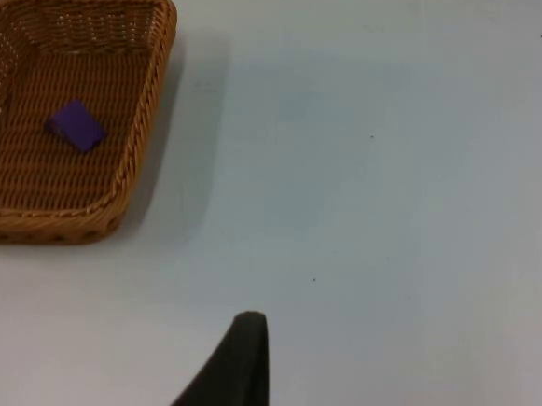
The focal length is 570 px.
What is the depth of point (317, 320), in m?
0.421
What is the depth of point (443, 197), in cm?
49.4
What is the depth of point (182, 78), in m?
0.604
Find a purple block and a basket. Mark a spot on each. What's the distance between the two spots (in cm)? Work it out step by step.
Purple block: pixel (76, 126), depth ≈ 51.7 cm
Basket: pixel (149, 116), depth ≈ 49.9 cm
Gap in the image plane ≈ 7.1 cm
Depth gap = 51.7 - 49.9 = 1.8 cm
Distance = √(gap in the image plane² + depth gap²) = √(7.1² + 1.8²) = 7.3 cm
